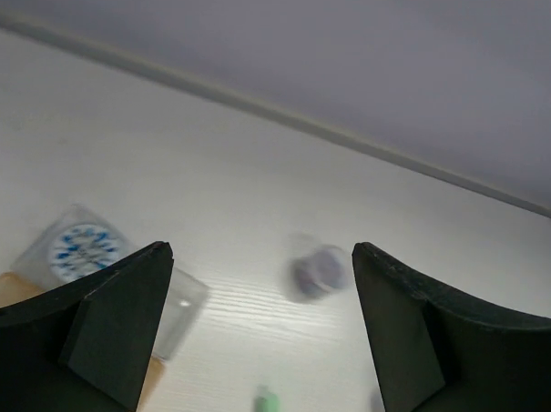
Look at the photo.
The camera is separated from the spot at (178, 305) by 13.9 inches.
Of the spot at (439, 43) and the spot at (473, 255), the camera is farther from the spot at (473, 255).
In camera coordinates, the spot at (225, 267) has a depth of 17.3 inches.
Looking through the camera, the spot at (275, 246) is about 18.7 inches away.
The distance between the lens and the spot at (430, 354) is 3.0 inches.
